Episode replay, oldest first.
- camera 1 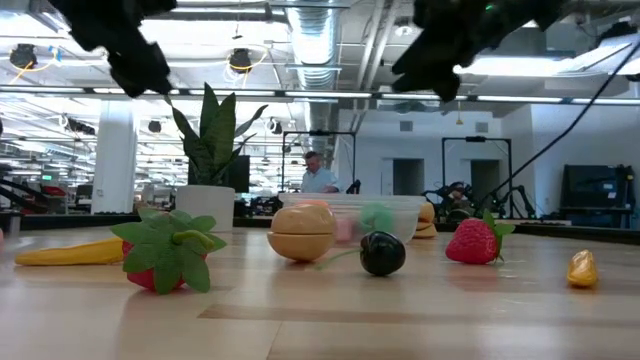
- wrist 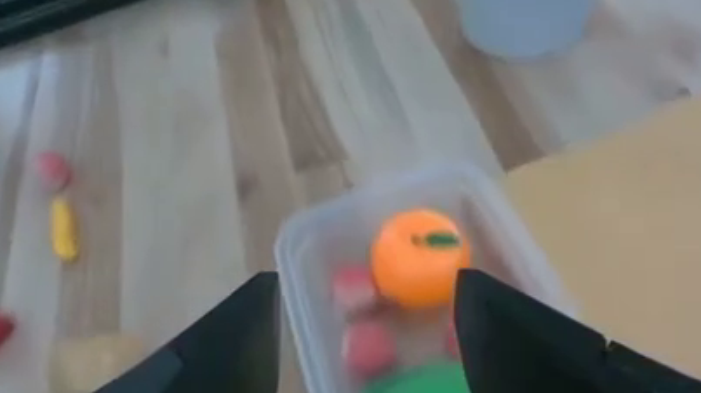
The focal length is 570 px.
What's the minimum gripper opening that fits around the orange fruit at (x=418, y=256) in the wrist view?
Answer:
roughly 5.1 centimetres
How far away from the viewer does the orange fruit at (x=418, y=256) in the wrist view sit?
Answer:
roughly 28.6 centimetres
